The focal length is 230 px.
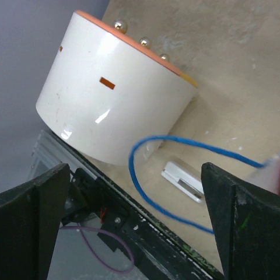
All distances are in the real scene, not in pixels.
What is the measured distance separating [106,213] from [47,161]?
0.273 m

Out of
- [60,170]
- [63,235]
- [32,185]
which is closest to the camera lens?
[32,185]

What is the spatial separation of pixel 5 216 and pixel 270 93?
459 mm

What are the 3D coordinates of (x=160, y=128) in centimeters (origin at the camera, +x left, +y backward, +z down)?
(-3.4, -38.1, -1.9)

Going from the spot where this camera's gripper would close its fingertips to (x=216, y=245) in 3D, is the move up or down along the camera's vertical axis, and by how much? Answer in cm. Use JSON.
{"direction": "down", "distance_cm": 19.4}

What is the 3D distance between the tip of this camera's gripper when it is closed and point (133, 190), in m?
0.423

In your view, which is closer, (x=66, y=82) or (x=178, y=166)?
(x=66, y=82)

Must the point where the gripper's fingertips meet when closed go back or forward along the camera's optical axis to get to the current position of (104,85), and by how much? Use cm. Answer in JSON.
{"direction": "forward", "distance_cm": 15.6}

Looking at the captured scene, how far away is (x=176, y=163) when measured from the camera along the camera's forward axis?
1.655 feet

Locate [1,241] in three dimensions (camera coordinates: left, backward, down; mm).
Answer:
(46, -74, 34)

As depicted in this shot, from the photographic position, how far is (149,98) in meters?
0.322

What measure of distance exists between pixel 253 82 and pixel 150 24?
0.918 feet

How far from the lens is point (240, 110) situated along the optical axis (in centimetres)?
44.4

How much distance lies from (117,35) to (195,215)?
37.7 cm

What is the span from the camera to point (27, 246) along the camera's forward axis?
92 millimetres

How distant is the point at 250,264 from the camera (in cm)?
8.7

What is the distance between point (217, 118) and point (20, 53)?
0.485 m

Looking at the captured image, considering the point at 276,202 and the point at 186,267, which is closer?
the point at 276,202

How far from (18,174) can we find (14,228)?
75.0 cm

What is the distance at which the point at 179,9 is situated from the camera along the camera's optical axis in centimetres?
51.6

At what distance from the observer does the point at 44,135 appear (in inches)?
28.52

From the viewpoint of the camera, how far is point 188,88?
0.362m

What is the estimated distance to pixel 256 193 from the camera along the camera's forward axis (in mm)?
92

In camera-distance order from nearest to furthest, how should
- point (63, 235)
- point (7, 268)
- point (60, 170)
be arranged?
point (7, 268) < point (60, 170) < point (63, 235)

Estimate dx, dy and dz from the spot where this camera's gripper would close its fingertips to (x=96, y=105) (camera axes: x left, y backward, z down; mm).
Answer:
(56, -165, -65)

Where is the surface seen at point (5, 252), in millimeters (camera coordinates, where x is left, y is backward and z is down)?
(46, -77, 39)
